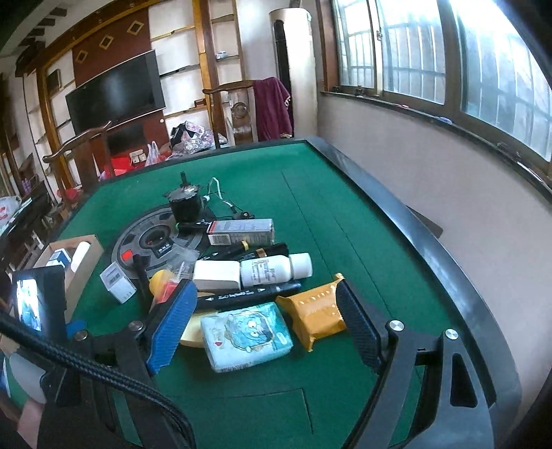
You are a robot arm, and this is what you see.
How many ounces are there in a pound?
16 ounces
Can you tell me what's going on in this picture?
A dark gripper reaches over a pile of small packets, boxes and bottles on a green table in a room with large windows and a screen at the back.
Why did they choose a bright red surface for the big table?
The table's surface is actually green, not red.
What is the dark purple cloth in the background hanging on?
The back of a wooden chair
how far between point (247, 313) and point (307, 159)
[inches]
About 18.2 inches.
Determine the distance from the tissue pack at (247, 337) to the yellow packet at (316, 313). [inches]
About 2.6 inches.
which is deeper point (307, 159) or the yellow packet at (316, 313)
Point (307, 159).
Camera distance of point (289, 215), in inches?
About 13.9 inches.
